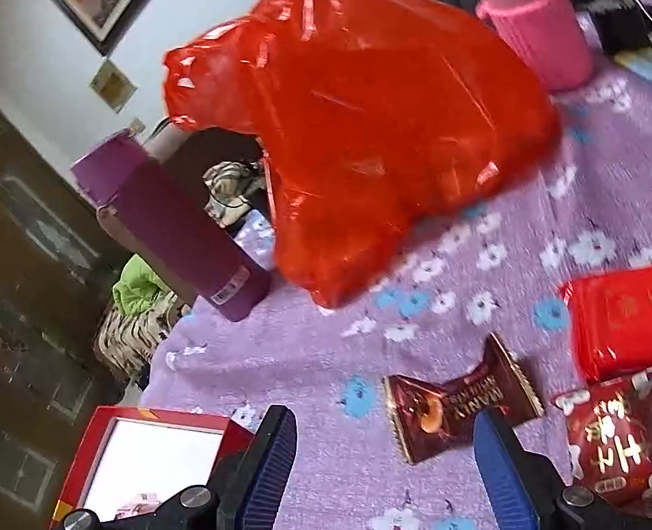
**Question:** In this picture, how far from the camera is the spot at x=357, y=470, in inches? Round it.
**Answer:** Close to 8 inches.

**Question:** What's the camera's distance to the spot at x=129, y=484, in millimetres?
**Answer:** About 329 millimetres.

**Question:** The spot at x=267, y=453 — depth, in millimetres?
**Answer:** Looks like 91 millimetres.

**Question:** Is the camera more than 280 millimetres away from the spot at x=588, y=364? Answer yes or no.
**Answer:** no

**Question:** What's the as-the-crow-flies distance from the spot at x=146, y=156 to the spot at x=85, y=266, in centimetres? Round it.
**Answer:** Just about 315 centimetres.

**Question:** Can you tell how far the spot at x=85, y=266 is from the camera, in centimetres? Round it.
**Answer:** It's 296 centimetres away.

